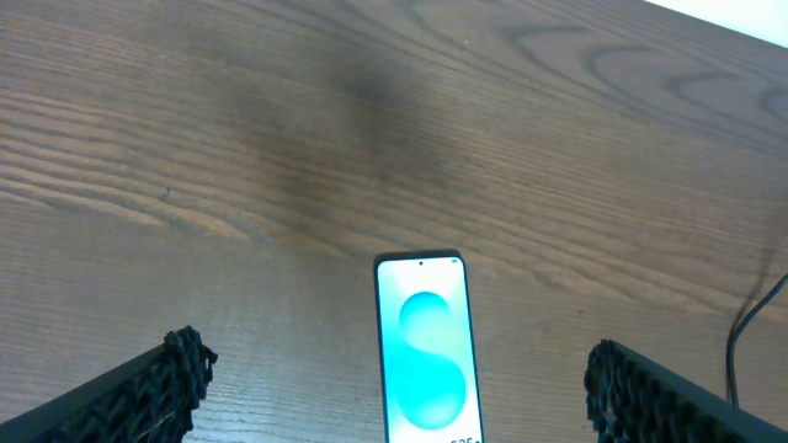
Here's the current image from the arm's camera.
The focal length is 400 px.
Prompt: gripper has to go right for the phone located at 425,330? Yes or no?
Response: Yes

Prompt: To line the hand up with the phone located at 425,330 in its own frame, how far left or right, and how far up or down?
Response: Right by 2.2 cm, down by 14.1 cm

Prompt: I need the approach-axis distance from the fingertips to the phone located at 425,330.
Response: Roughly 17.2 cm

